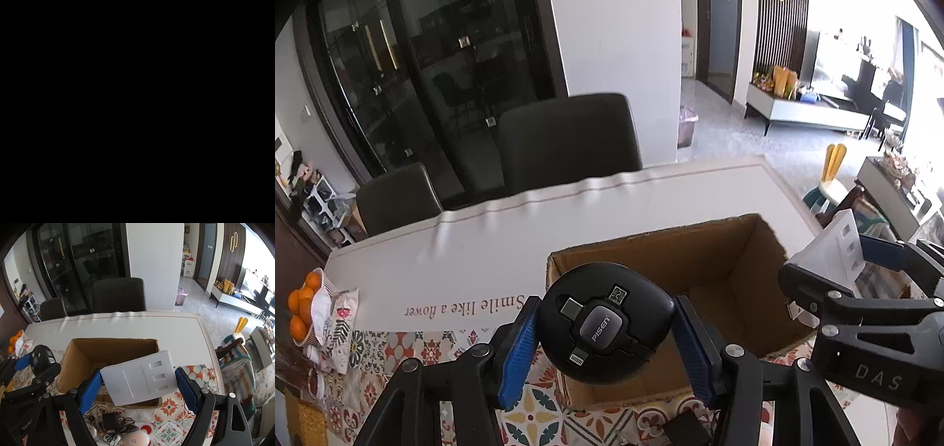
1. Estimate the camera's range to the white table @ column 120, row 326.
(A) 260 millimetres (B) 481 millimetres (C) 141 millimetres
(B) 481 millimetres
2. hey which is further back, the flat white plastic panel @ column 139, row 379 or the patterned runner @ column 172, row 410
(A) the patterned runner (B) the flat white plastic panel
(A) the patterned runner
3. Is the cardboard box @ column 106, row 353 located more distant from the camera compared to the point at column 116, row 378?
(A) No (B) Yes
(B) Yes
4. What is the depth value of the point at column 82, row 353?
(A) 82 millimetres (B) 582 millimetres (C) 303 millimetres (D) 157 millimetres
(C) 303 millimetres
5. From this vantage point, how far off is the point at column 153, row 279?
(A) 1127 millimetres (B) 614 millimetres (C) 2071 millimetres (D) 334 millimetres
(A) 1127 millimetres
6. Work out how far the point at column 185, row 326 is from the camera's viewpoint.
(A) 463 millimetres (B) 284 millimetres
(A) 463 millimetres
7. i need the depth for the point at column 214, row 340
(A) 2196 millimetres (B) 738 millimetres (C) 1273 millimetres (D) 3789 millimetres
(C) 1273 millimetres
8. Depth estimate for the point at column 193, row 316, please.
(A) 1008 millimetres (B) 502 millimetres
(B) 502 millimetres
